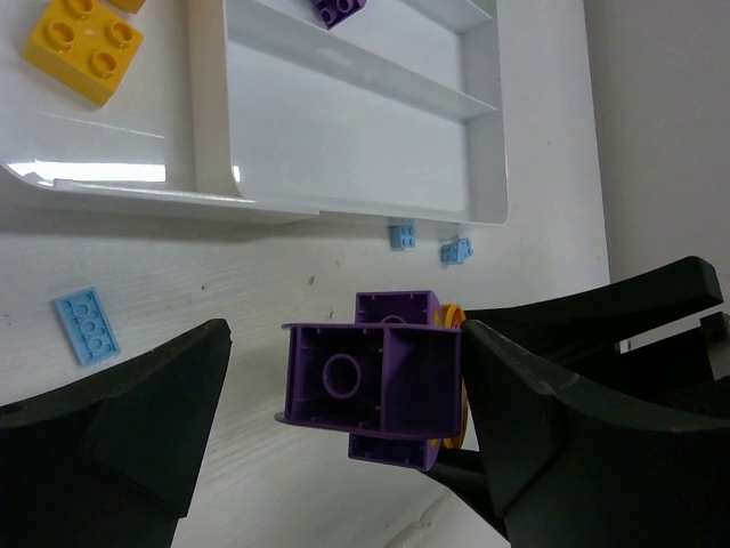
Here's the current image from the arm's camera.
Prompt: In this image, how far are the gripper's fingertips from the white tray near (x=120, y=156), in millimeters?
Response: 140 millimetres

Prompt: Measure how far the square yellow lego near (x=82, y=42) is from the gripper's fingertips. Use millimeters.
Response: 157 millimetres

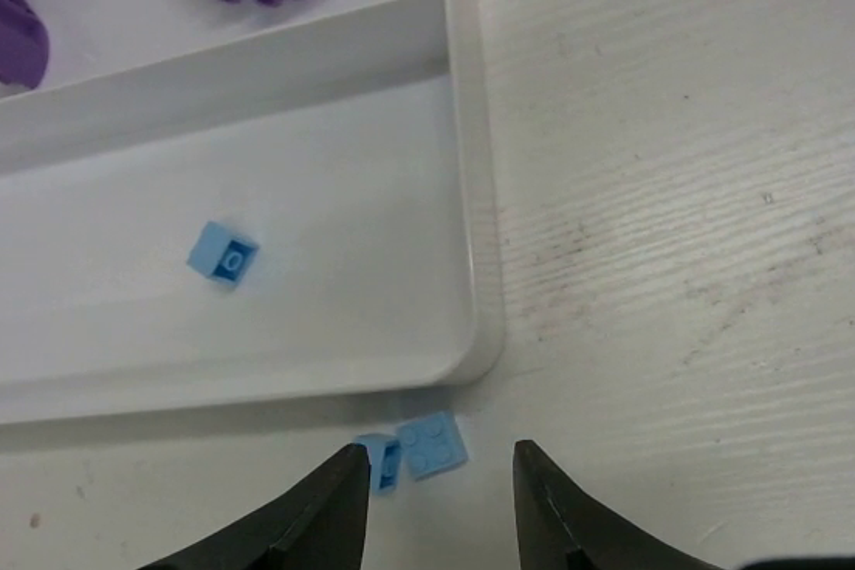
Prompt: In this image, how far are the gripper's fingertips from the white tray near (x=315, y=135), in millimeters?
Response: 117 millimetres

